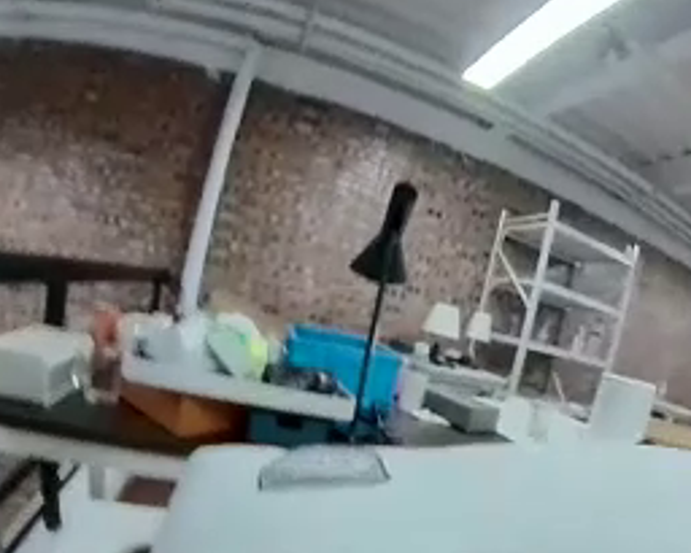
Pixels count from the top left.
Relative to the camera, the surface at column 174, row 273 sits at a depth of 8.9 feet.
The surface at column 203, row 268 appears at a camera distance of 9.0 feet.
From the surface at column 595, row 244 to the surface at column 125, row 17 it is 11.8 feet.
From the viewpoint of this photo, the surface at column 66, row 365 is 2.2 feet away.
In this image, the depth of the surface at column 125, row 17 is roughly 8.1 feet.
